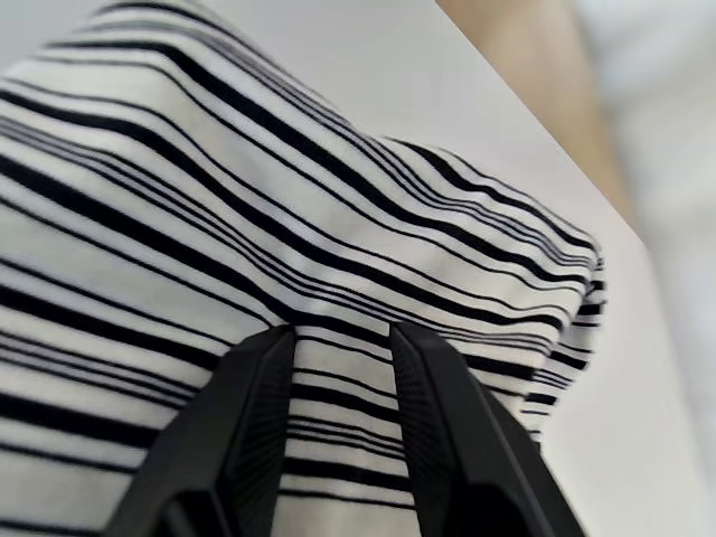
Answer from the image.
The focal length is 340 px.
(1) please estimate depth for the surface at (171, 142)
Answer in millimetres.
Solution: 89 mm.
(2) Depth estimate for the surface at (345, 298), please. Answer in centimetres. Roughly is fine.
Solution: 11 cm.
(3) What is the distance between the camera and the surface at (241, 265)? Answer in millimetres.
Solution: 91 mm.
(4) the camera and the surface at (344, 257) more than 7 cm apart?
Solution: Yes.
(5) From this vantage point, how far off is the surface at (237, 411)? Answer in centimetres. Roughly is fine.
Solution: 6 cm.
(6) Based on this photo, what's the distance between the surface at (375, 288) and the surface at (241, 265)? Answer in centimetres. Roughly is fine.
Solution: 4 cm.
